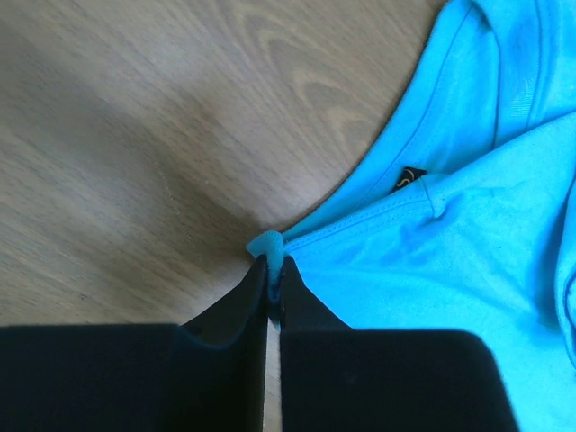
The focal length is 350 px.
How far off is the spot at (207, 202) from whoever took this picture? Reply in plain English. The depth of the spot at (207, 202) is 14.5 centimetres.
Say the depth of the spot at (137, 269). Reply in plain English. In this image, the depth of the spot at (137, 269) is roughly 14.4 centimetres.
i need the depth for the spot at (267, 37)
Reply in plain English. The distance between the lens and the spot at (267, 37) is 13.6 centimetres.
Say the depth of the spot at (387, 237). Reply in plain English. In this image, the depth of the spot at (387, 237) is roughly 16.9 centimetres.
the spot at (286, 118) or the spot at (249, 303) nearer to camera
Reply in plain English. Between the spot at (286, 118) and the spot at (249, 303), the one more in the foreground is the spot at (249, 303).
The spot at (207, 202) from the spot at (137, 269), distance? Reply in plain English. The segment joining the spot at (207, 202) and the spot at (137, 269) has a length of 4.0 centimetres.
Say whether the spot at (325, 166) is located less than 20 centimetres from the camera that shot this. Answer yes or no. yes
